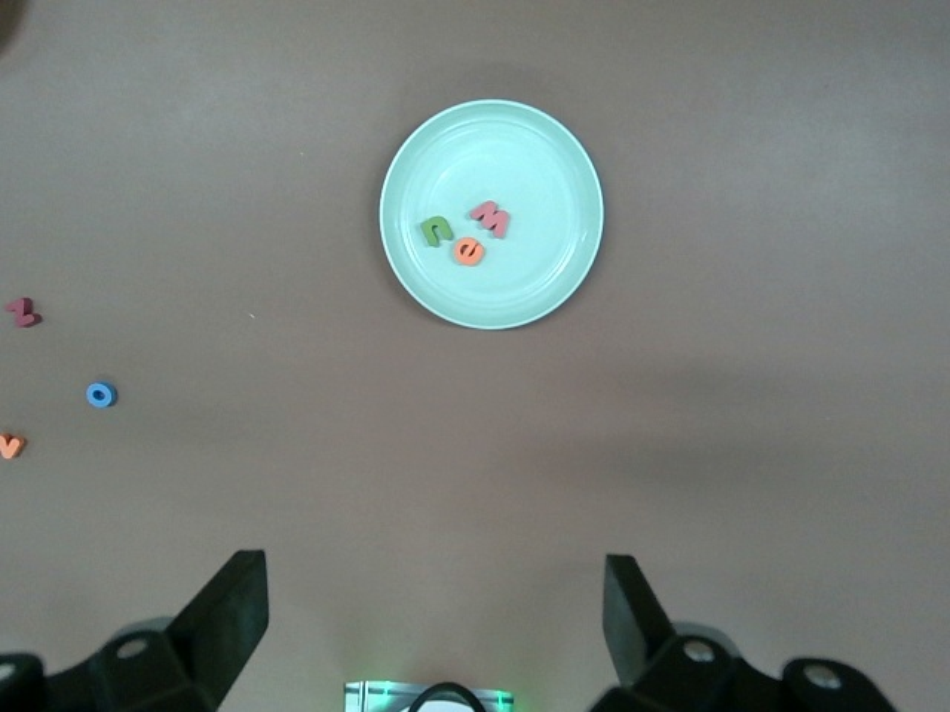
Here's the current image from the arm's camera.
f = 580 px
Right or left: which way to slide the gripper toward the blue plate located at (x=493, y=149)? Right
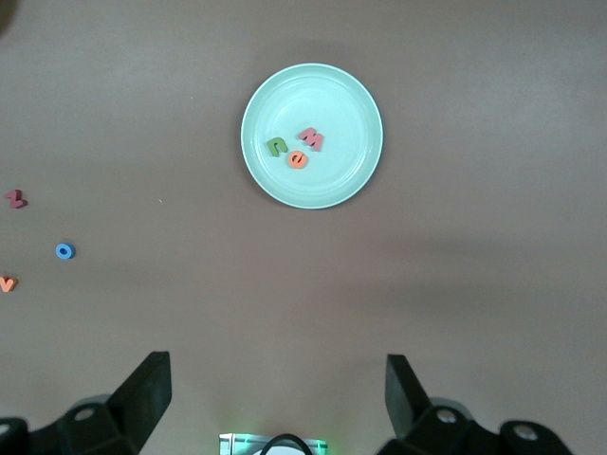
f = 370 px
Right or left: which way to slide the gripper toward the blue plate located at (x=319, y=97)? Right
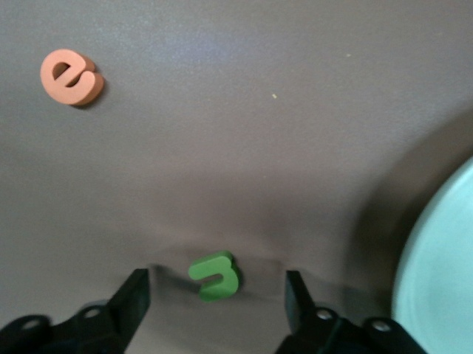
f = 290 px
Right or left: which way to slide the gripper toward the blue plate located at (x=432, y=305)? Right
